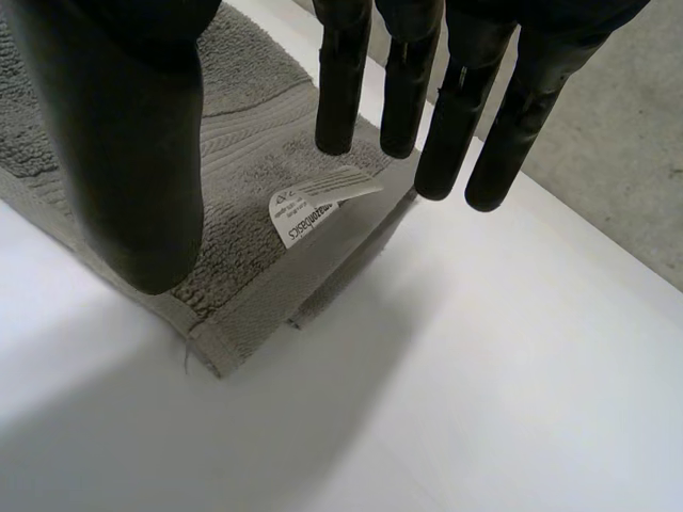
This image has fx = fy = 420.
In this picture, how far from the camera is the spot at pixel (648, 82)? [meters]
Approximately 0.497 m.
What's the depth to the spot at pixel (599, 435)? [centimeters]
Maybe 20.5 cm.
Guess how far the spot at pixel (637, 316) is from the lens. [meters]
The spot at pixel (637, 316) sits about 0.351 m away.
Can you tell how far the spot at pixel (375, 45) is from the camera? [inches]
Roughly 25.7 in.
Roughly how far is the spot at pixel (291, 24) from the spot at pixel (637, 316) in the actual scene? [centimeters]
Straight line: 52.2 cm.
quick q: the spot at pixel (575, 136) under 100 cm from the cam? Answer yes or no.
yes
